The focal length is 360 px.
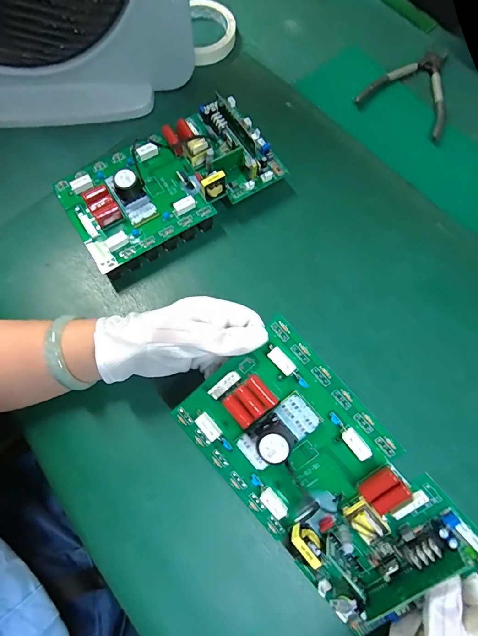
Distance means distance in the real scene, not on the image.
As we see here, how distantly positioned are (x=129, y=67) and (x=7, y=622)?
557 mm

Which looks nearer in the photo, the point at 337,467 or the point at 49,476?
the point at 337,467

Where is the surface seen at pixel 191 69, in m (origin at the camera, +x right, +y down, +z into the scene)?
(-0.060, -0.306, 0.466)

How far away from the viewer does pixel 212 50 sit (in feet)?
1.618

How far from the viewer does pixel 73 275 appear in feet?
1.276

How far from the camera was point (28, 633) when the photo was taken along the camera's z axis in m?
0.250

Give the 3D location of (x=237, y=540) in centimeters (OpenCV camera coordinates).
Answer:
(-0.2, 20.4, 31.1)

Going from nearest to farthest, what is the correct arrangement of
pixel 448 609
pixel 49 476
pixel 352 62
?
pixel 448 609
pixel 49 476
pixel 352 62

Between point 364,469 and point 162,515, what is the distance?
184 millimetres

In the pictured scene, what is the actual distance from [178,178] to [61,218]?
14.1 centimetres

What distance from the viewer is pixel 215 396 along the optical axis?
288mm

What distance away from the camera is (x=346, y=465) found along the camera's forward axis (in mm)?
269

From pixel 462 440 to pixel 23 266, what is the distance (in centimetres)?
48.8

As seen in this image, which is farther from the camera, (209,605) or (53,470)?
(53,470)

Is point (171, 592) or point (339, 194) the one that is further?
point (339, 194)

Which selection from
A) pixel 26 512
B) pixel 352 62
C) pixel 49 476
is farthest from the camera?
pixel 352 62

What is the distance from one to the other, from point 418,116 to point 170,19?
309 mm

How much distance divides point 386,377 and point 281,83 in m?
0.396

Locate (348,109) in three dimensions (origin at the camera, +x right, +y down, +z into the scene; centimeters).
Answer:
(13.6, -25.9, 47.7)

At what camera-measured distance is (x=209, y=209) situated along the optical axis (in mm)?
393

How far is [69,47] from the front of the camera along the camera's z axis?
41.5 cm

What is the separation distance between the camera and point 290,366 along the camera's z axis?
269 millimetres

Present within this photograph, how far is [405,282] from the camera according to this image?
0.400 meters
